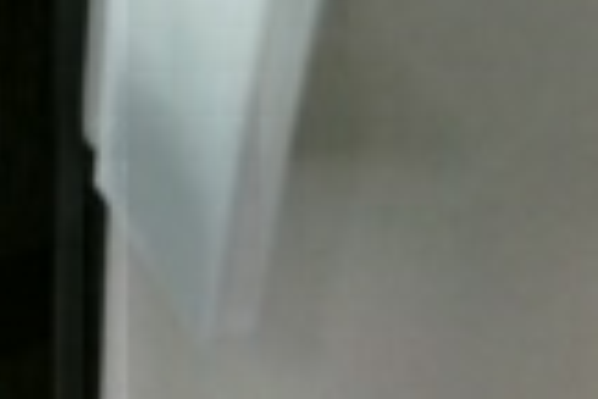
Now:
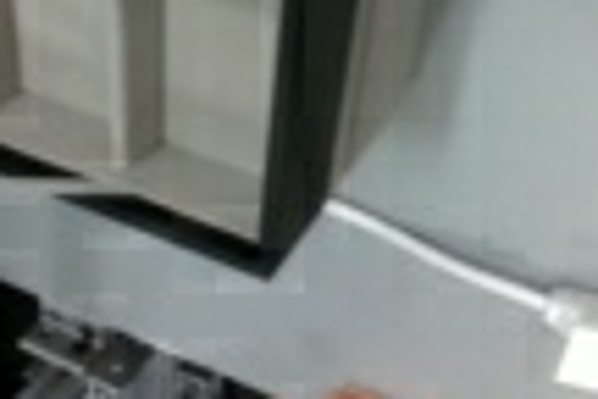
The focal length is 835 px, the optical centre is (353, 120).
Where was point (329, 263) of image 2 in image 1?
out of view
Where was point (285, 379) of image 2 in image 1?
out of view
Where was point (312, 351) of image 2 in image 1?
out of view
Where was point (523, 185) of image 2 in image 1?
out of view
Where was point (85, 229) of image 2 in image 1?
out of view
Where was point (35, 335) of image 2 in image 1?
out of view
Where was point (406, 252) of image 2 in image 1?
out of view
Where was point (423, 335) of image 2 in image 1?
out of view
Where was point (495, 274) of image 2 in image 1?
out of view
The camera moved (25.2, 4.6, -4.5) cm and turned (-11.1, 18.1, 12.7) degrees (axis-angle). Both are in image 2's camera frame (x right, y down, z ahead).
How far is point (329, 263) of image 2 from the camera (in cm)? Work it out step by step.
Match in image 1: out of view, so can't triangulate
Estimated depth ≈ 38.7 cm
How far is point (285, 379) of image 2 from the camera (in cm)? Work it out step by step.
Match in image 1: out of view, so can't triangulate
Estimated depth ≈ 43.8 cm
